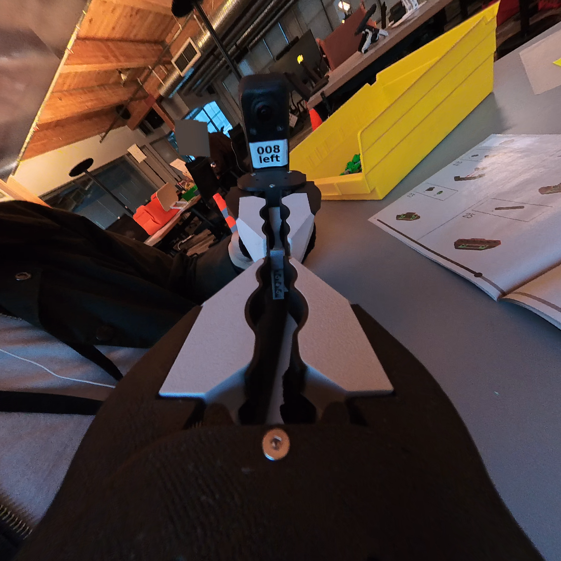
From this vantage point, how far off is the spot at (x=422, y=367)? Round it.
7 centimeters.
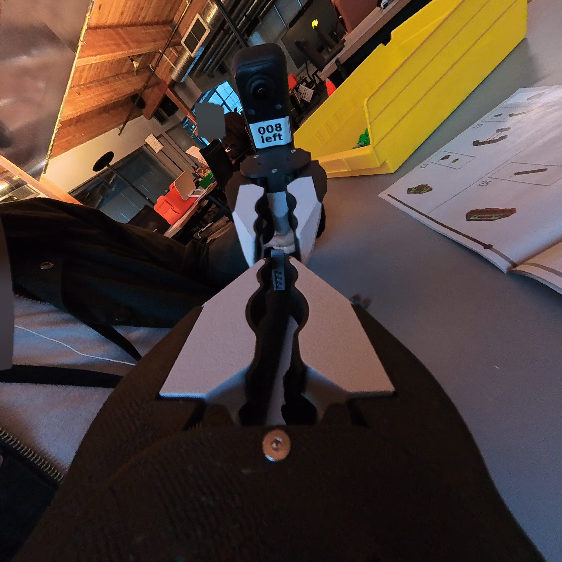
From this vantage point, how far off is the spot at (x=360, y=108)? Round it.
46 centimeters.
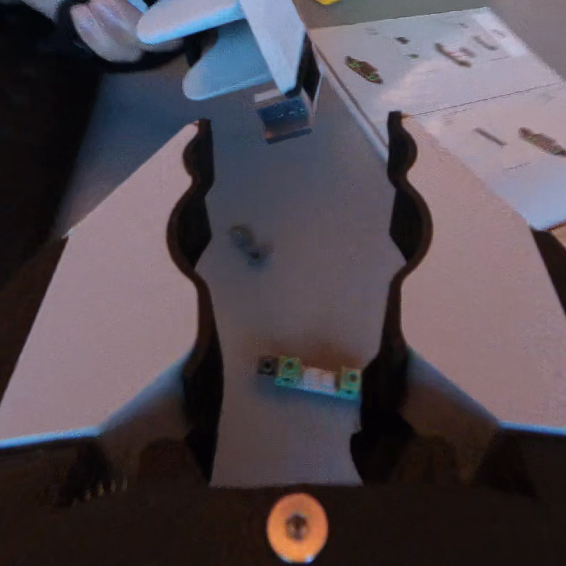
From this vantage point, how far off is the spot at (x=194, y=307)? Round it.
8 centimeters.
